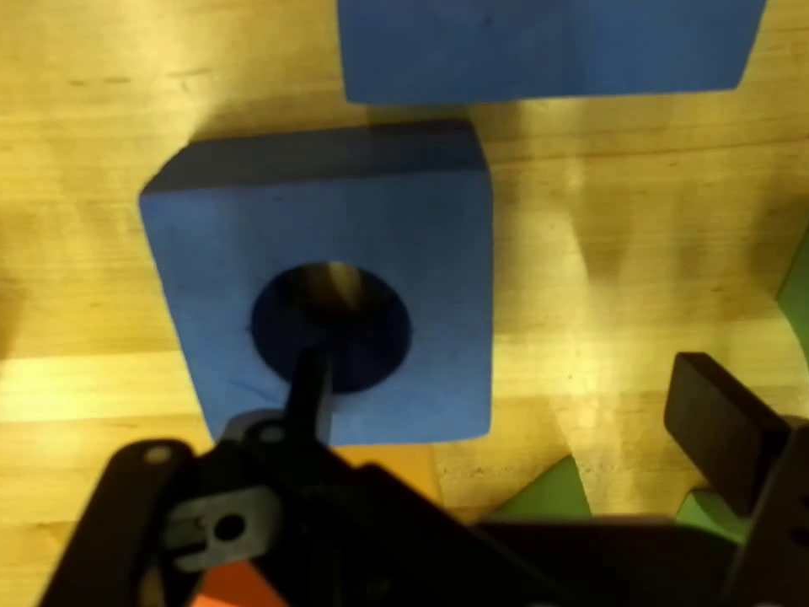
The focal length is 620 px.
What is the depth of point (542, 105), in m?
0.154
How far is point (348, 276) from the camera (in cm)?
17.7
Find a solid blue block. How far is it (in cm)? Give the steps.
Position in the image: (433, 51)
Edge pixels: (341, 51), (749, 51)
Size in pixels = 749 - 341 = 408 px
Actual size ~ 7.4 cm
Distance = focal length * actual size / size in pixels = 620 * 7.4 / 408 = 11.2 cm
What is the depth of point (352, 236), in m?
0.138
